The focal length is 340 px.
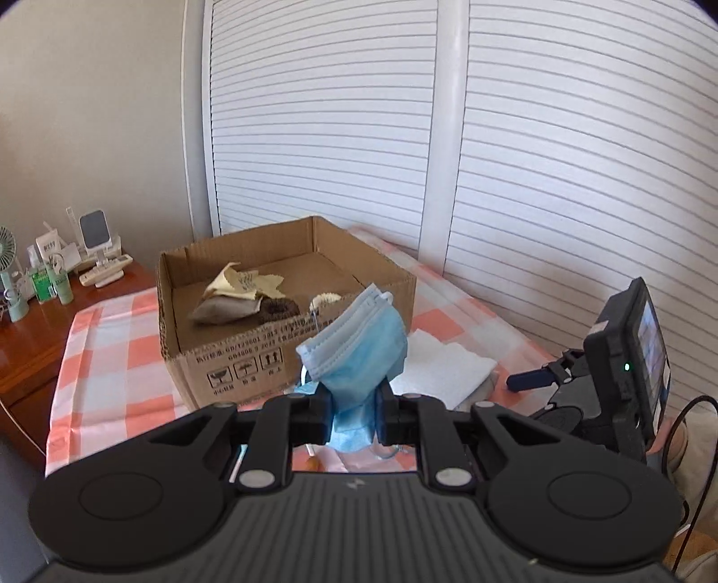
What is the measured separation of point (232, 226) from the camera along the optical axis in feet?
3.173

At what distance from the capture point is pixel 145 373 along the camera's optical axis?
31.5cm

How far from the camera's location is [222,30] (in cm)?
64.2

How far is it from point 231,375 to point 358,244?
0.236 m

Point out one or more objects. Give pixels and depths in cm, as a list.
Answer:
- cardboard box (287,354): 29.1 cm

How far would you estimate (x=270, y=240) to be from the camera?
495 mm

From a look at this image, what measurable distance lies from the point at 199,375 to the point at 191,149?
2.955 feet

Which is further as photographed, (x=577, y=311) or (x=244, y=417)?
(x=577, y=311)

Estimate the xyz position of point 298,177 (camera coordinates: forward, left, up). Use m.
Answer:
(0.716, 0.127, 0.282)

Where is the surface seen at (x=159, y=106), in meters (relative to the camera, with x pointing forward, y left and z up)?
(0.731, 0.569, 0.572)

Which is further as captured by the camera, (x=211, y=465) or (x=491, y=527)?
(x=211, y=465)

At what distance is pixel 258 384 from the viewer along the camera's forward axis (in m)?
0.288

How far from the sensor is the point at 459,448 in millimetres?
71

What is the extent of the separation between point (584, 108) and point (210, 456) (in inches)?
19.56

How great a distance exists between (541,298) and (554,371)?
24.2 cm

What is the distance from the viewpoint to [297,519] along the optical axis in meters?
0.048

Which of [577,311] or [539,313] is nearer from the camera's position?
[577,311]

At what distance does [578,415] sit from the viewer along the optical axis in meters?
0.170
